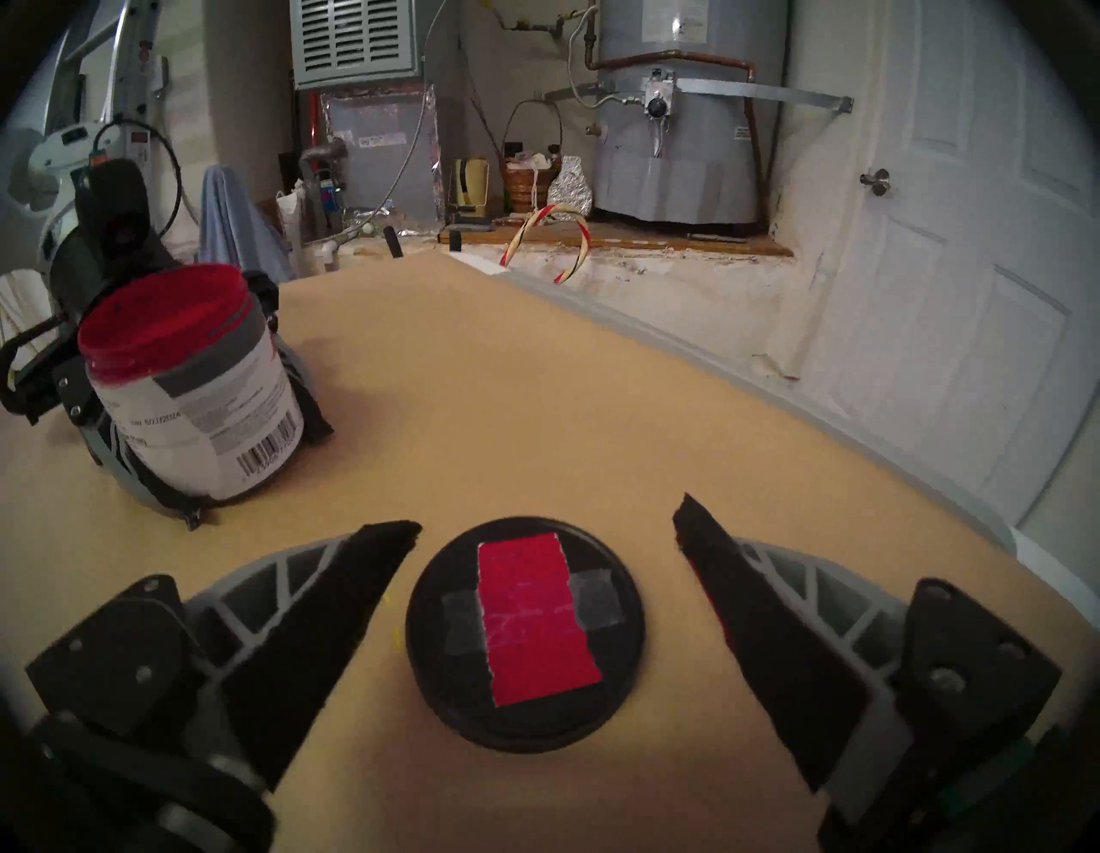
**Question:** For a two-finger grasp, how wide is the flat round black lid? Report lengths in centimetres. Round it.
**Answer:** 7

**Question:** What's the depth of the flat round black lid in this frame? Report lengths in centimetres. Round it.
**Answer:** 12

